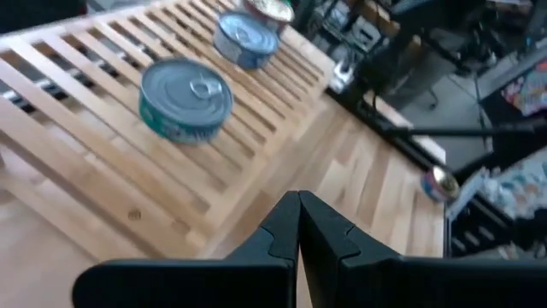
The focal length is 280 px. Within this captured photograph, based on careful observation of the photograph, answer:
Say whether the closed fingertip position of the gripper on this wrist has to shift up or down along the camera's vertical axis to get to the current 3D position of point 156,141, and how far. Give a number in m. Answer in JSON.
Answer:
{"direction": "up", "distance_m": 0.033}

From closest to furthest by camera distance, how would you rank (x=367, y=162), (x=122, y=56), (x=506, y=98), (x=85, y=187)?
(x=85, y=187), (x=122, y=56), (x=367, y=162), (x=506, y=98)

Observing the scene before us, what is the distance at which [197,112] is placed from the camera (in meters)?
0.256

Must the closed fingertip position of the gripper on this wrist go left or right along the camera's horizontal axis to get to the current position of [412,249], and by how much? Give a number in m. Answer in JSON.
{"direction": "right", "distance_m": 0.275}

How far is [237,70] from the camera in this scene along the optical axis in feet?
1.186

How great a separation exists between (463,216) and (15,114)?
3.122ft

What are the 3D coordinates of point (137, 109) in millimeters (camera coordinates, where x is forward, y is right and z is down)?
(264, -132, -45)

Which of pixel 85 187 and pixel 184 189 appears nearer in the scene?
pixel 85 187

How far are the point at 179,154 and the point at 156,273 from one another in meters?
0.236

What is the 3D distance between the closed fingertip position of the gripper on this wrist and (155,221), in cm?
15.0

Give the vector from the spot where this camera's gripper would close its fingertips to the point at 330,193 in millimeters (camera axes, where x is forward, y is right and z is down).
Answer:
(447, 101, 56)

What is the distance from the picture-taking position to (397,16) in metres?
0.335

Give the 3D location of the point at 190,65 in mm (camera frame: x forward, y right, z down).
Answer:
(283, -87, -93)

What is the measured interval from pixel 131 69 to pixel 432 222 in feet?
2.238

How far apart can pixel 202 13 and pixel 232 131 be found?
22.4cm

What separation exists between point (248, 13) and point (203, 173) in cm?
27.1

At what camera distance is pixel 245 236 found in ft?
1.396

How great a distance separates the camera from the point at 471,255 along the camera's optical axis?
827 millimetres

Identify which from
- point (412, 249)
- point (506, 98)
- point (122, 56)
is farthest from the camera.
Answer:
point (506, 98)

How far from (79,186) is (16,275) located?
0.180m

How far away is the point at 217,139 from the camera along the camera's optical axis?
0.287 meters

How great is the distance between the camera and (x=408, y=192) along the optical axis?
2.230ft

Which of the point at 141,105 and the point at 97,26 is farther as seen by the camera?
the point at 97,26

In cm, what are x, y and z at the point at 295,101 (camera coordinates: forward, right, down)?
(38.4, 2.8, -7.6)

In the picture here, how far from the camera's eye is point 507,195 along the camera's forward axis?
2672 millimetres

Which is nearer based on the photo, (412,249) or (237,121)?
(237,121)

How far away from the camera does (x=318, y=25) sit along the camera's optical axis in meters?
2.626
